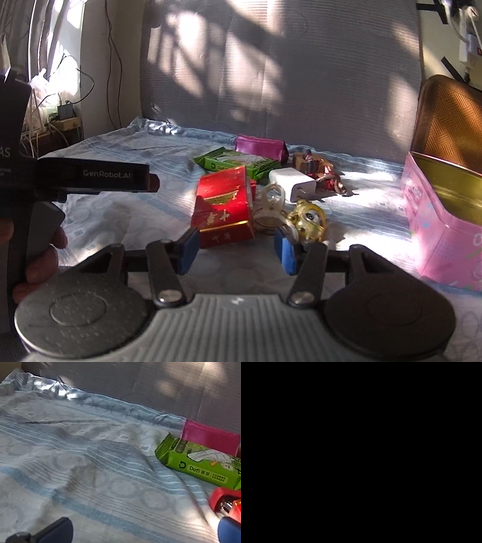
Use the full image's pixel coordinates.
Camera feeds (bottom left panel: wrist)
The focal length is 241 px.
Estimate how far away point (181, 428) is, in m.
0.461
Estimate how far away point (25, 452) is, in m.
0.246
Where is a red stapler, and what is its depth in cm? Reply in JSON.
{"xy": [223, 499], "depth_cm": 23.9}
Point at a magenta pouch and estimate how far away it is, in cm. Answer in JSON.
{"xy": [210, 437], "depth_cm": 37.6}
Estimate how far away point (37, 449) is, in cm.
25.6
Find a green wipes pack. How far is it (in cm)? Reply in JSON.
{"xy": [202, 465], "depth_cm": 29.5}
